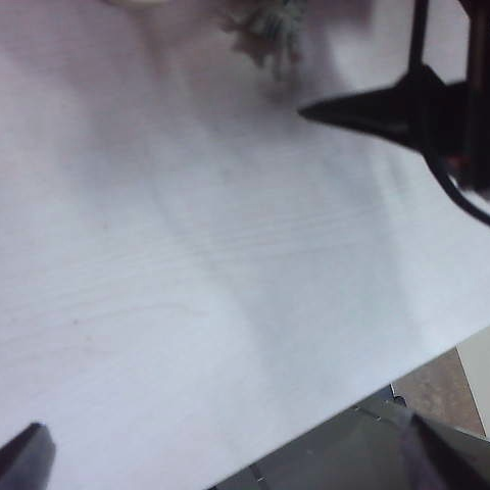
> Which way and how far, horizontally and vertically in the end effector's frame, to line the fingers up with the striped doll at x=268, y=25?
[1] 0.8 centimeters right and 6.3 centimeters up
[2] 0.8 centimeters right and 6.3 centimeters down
1
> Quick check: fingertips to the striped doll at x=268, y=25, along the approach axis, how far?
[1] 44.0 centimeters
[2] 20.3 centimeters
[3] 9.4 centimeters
2
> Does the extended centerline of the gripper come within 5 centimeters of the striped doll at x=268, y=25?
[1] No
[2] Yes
1
